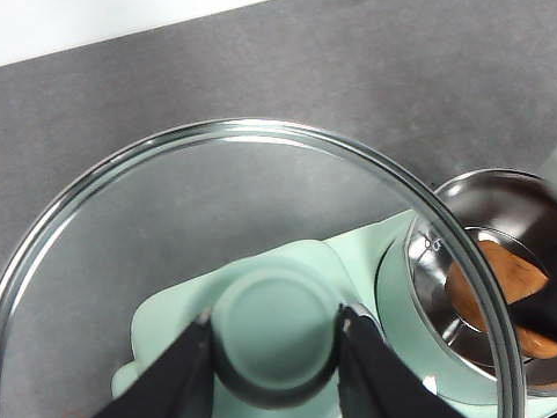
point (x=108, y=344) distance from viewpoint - 17.5 in
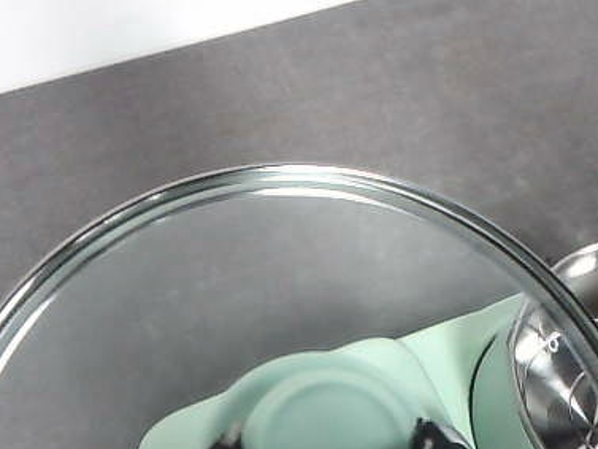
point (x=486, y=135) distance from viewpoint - 23.0 in
